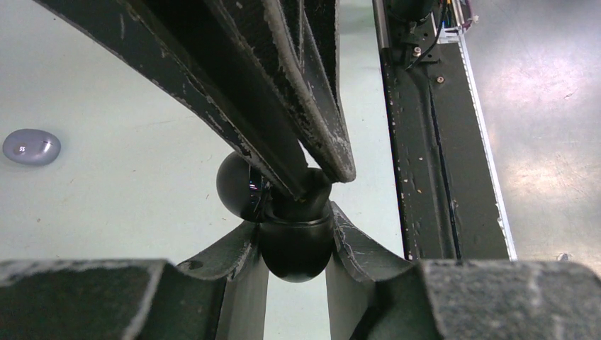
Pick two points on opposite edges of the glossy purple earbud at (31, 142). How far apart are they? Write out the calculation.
Physical size ≈ 4.9 cm
Opposite edges: (31, 129), (31, 166)
Apparent size = 166 − 129 = 37 px
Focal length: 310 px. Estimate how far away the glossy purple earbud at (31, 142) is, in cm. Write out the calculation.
Distance from the camera = focal length × physical size ÷ apparent size = 310 × 4.9 ÷ 37 = 41.1 cm
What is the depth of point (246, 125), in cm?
7.9
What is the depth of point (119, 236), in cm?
37.2
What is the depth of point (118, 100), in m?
0.44
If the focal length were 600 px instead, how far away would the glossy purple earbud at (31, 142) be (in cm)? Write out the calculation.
Distance from the camera = focal length × physical size ÷ apparent size = 600 × 4.9 ÷ 37 = 79.5 cm
